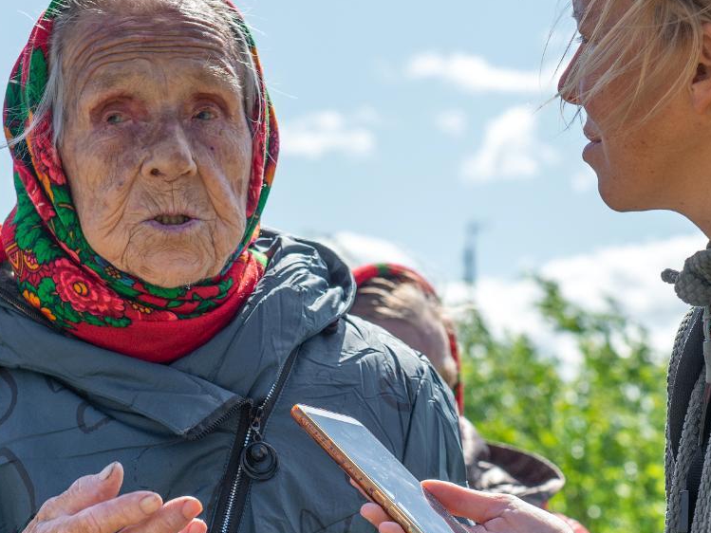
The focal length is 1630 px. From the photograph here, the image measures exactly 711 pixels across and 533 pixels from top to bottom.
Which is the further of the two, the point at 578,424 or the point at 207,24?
the point at 578,424

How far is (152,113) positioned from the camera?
2.72 m

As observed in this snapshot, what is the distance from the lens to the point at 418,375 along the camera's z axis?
2780mm

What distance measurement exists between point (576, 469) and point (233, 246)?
4.95m

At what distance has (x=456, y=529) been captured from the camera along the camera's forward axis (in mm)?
2300

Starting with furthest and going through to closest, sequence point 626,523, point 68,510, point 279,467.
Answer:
point 626,523 > point 279,467 > point 68,510

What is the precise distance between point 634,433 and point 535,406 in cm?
78

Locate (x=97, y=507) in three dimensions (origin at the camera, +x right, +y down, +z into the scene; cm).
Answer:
(-32, 31, 209)

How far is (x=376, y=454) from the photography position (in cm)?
226

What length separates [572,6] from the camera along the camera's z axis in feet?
7.52

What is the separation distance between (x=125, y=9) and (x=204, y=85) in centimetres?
18

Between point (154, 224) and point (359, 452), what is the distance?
62cm

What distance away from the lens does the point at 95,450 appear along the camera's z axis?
8.24 ft

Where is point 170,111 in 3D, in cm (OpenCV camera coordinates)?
(-30, -25, 273)

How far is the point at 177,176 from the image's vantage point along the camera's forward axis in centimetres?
265

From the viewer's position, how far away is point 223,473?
2.49 metres

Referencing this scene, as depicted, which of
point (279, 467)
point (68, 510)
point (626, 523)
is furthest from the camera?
point (626, 523)

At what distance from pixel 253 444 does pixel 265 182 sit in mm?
523

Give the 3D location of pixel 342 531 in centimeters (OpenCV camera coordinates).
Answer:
(-2, 41, 250)

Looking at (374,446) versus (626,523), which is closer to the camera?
(374,446)

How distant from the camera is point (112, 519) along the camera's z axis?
2.07 metres

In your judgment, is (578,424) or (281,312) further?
(578,424)
